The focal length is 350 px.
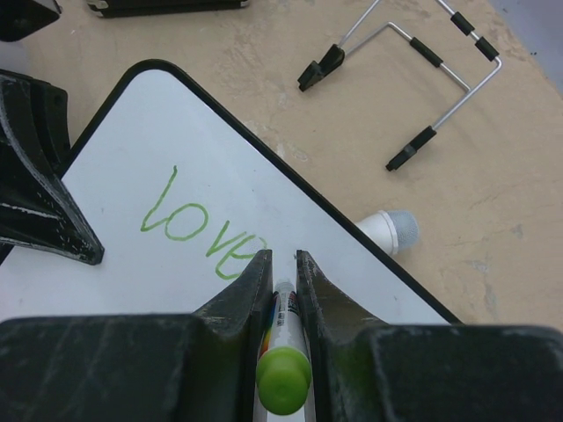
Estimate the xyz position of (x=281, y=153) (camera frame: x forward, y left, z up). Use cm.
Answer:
(41.3, 0.8, 7.6)

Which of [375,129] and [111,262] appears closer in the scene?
[111,262]

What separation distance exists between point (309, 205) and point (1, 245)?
213 mm

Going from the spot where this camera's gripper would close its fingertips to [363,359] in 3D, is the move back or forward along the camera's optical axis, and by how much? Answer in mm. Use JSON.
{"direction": "back", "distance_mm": 112}

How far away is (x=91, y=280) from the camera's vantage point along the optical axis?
9.09 inches

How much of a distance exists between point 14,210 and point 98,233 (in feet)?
0.168

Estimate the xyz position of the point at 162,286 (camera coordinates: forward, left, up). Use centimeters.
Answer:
(22.7, 8.3, -4.5)

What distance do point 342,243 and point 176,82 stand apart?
0.138m

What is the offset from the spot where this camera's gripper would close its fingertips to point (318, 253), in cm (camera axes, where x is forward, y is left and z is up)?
(6.6, -1.9, -0.5)

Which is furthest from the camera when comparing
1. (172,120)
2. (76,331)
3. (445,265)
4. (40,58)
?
(40,58)

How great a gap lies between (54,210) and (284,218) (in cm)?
14.5

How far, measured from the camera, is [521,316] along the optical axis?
0.380m

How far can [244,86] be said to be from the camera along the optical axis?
1.424 feet

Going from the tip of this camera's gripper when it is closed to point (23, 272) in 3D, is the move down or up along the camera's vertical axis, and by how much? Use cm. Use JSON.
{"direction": "down", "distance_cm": 2.1}

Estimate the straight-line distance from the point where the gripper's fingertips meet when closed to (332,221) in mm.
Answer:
69

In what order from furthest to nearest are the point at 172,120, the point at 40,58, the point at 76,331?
the point at 40,58 → the point at 172,120 → the point at 76,331

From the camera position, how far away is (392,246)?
35.2 centimetres

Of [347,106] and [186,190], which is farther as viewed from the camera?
[347,106]

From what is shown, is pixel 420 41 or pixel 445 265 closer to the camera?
pixel 445 265

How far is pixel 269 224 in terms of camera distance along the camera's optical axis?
0.704 ft

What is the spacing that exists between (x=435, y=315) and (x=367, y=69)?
1.154ft

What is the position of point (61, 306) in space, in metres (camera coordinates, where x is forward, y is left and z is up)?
(0.236, 0.157, -0.062)

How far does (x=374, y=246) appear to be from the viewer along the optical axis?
212mm

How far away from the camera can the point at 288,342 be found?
8.1 cm

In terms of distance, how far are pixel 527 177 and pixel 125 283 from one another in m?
0.464

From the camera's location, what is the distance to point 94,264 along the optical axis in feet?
0.735

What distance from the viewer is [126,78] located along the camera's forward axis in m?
0.204
